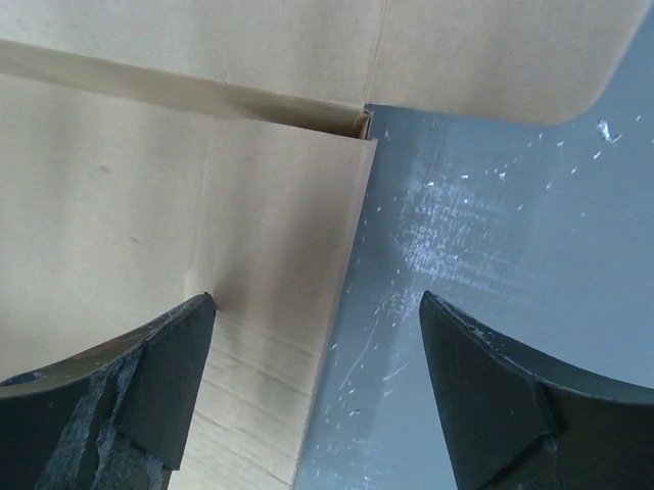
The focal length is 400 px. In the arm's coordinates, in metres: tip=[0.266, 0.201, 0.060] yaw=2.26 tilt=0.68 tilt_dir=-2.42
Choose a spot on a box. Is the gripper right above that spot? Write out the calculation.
Box: pixel (187, 150)
Spot straight below the gripper: (316, 302)
Offset right in the picture ≈ -0.062 m
Offset up in the picture ≈ 0.056 m
Picture right, in the arm's axes = (cos(yaw), sin(yaw)) = (cos(2.26), sin(2.26)) = (-0.636, 0.772)
Picture up, in the arm's axes = (-sin(yaw), cos(yaw)) = (-0.772, -0.636)
Move = offset right · picture right + offset up · picture up = -0.062 · (-0.636, 0.772) + 0.056 · (-0.772, -0.636) = (-0.004, -0.083) m
New position = tip + move = (0.266, 0.201) + (-0.004, -0.083) = (0.262, 0.118) m
Length of the move = √((-0.004)² + (-0.083)²) = 0.083 m
Lined up (within 0.02 m)? 0.083 ≥ 0.02, so no
